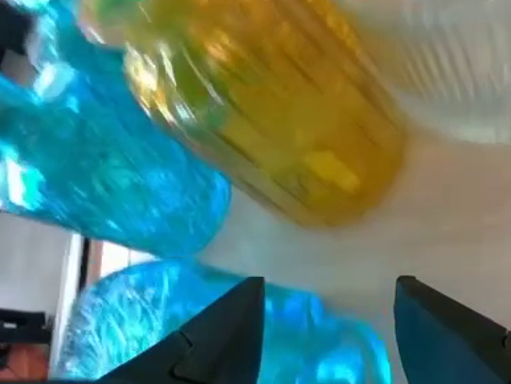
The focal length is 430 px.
To center the yellow vase on the gripper's axis, what sideways and vertical motion is required in centimetres? Tell me briefly. Answer: Approximately 2.3 centimeters left and 5.4 centimeters up.
How far must I push the gripper forward so the fingertips line up with the yellow vase in centimetres? Tell me briefly. Answer: 2.0 centimeters from the fingertips.
